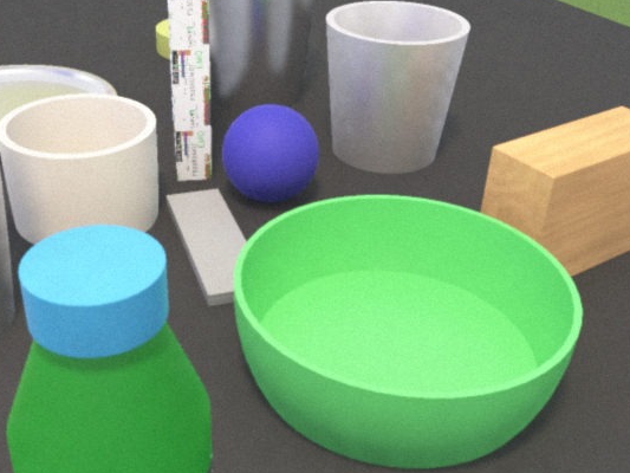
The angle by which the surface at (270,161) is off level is 73°.
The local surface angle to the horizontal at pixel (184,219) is 1°.
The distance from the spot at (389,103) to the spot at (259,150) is 94mm.
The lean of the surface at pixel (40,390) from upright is 21°.
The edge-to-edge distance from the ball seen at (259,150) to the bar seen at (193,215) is 9mm.
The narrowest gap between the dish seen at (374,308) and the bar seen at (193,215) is 8mm.
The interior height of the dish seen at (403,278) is 39mm.
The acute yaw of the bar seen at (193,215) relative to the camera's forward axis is 22°.
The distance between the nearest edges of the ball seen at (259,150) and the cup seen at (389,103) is 36mm.
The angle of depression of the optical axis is 32°.
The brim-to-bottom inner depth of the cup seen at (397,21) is 84mm.
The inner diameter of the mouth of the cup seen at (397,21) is 79mm.
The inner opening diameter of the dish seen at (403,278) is 136mm.
